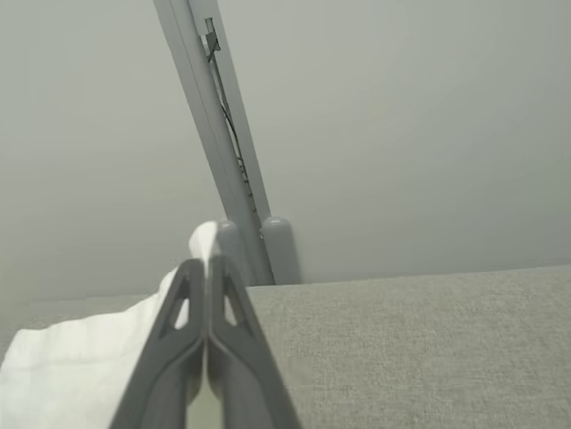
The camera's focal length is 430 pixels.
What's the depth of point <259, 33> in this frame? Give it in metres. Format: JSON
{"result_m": 0.486}

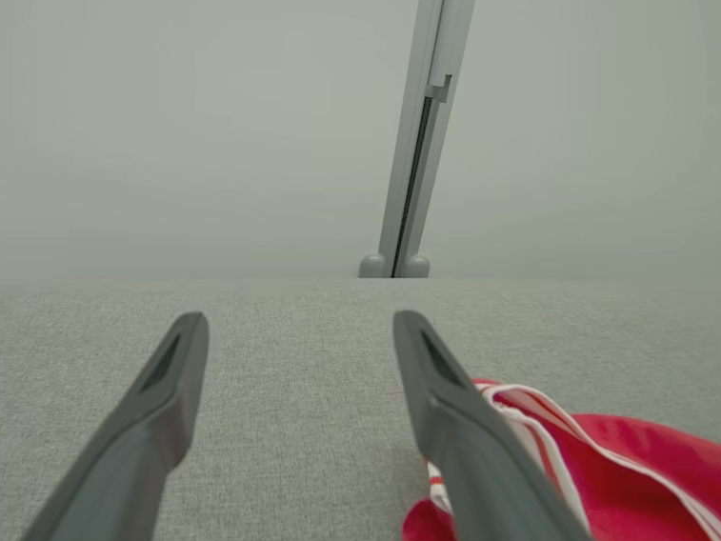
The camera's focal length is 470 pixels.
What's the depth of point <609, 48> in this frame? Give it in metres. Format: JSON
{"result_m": 0.672}

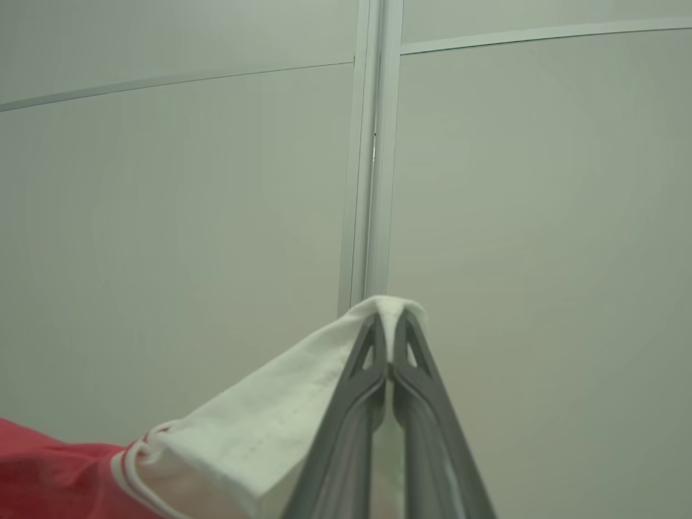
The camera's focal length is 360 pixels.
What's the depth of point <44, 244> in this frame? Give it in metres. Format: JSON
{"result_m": 0.763}

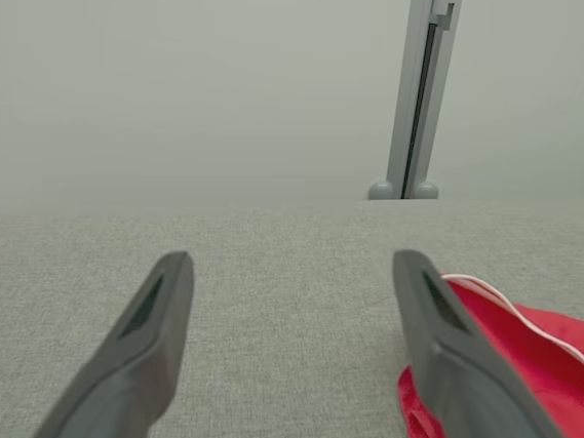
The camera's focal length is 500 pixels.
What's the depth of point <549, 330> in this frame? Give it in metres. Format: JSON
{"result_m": 0.237}

